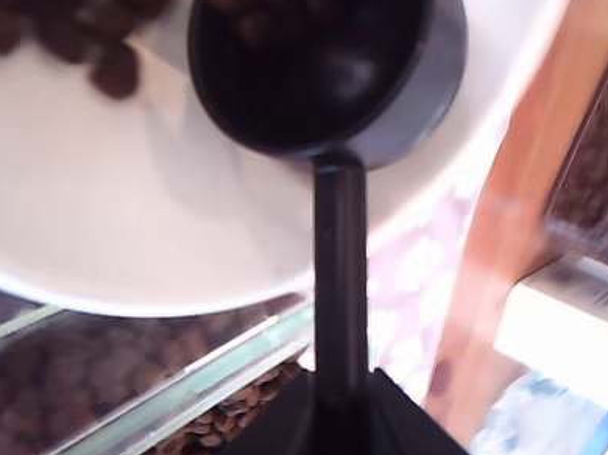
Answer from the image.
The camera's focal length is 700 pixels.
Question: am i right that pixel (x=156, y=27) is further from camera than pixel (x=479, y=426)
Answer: No.

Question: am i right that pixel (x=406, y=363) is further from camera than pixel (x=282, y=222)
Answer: Yes.

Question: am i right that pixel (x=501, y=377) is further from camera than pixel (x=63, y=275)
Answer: Yes.

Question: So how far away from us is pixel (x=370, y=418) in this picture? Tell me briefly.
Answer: 4.5 in from the camera.

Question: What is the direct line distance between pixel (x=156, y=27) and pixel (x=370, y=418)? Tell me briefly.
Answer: That's roughly 3.1 in.

